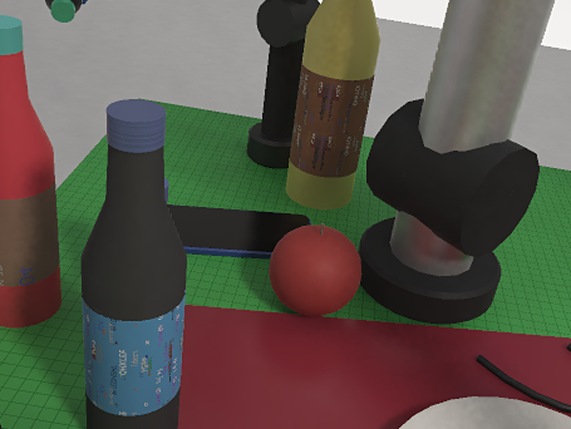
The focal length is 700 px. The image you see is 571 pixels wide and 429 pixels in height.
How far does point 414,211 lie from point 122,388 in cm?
28.6

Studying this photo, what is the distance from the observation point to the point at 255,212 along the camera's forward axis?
73.2cm

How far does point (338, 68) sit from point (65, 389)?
38.1cm

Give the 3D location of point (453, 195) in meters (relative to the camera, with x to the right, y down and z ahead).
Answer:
(0.134, -0.016, 0.554)

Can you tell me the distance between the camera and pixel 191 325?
58.2 centimetres

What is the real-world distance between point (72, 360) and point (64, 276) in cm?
10.6

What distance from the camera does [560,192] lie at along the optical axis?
2.869 ft

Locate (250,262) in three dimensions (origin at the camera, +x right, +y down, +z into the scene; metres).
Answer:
(-0.033, 0.045, 0.668)

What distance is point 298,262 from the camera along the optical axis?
1.868 ft

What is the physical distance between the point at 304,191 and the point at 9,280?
1.076ft

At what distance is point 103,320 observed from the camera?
1.337 ft

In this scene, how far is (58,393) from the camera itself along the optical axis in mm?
507

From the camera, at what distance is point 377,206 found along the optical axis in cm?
78.9

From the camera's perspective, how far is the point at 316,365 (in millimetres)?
557

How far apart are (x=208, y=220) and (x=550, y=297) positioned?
0.344 metres

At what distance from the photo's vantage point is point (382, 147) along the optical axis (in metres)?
0.606

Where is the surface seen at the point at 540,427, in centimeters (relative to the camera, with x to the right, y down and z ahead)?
(18.5, 15.5, 50.4)
